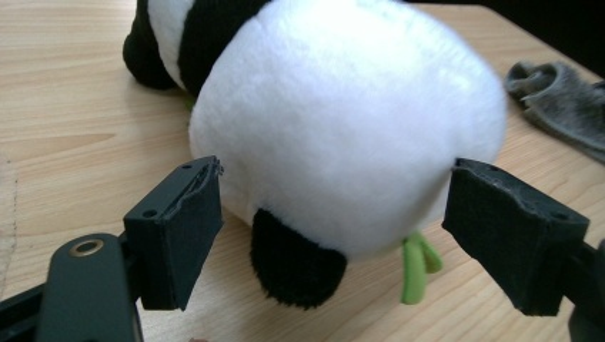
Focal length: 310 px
Q1. What's the depth of pixel (403, 318) in this frame, in inches? Tell me briefly.
A1. Maybe 6.3 inches.

Q2. What's the depth of pixel (291, 308) in this frame, in inches? Tell me briefly.
A2. Maybe 5.9 inches.

Q3. What's the depth of pixel (79, 47) in this frame, in inches? Tell me briefly.
A3. Maybe 9.1 inches.

Q4. What's the depth of pixel (144, 267) in this frame, in inches? Tell me briefly.
A4. Maybe 2.7 inches.

Q5. What's the depth of pixel (66, 173) in this frame, in inches? Tell me briefly.
A5. Maybe 6.5 inches.

Q6. What's the depth of pixel (187, 258) in this frame, in inches? Tell me briefly.
A6. Maybe 2.9 inches.

Q7. What's the distance to pixel (357, 27) from the camera position, in inches? Tell me briefly.
A7. Maybe 3.9 inches.

